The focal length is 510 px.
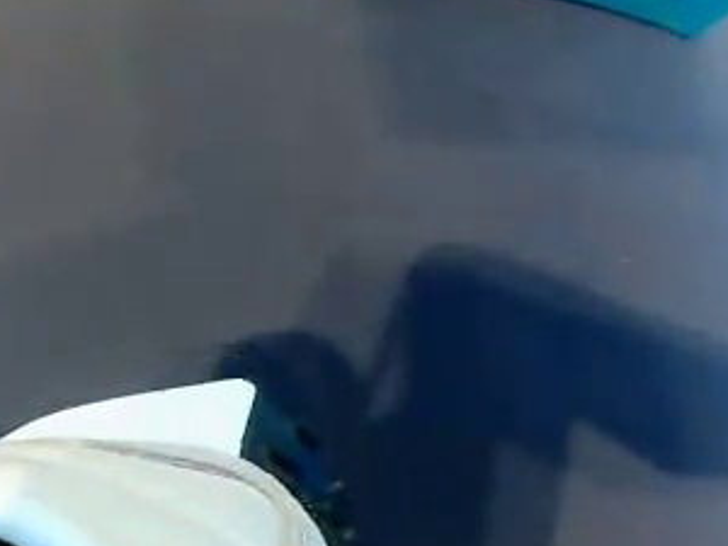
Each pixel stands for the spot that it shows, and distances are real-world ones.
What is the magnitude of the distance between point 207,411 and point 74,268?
0.150 metres

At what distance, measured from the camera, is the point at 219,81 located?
26.0 centimetres

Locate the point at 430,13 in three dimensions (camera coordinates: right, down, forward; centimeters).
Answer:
(4.4, -17.7, 31.2)

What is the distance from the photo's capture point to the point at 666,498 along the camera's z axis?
269 millimetres

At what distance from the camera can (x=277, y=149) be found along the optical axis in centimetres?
25.8

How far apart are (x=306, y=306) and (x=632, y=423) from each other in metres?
0.208

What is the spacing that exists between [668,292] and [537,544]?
0.628ft

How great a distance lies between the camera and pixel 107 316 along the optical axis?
0.216 metres

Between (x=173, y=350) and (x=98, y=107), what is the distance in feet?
0.459

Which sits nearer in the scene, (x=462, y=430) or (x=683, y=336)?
(x=462, y=430)

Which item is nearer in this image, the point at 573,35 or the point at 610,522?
the point at 610,522

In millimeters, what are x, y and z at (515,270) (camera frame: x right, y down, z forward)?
(84, -3, 276)

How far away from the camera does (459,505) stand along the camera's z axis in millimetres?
234

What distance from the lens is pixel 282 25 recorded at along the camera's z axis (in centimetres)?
28.0

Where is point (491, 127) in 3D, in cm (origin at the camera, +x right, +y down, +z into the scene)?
(7.6, -9.1, 29.7)

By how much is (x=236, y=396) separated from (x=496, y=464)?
17.5cm

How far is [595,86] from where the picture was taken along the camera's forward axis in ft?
1.107

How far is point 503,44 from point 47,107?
0.285 metres

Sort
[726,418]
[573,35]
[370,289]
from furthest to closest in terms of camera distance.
1. [573,35]
2. [726,418]
3. [370,289]

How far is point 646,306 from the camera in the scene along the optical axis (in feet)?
0.978

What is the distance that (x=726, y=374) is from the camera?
1.015 ft

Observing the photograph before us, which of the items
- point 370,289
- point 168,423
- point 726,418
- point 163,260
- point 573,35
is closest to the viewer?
point 168,423
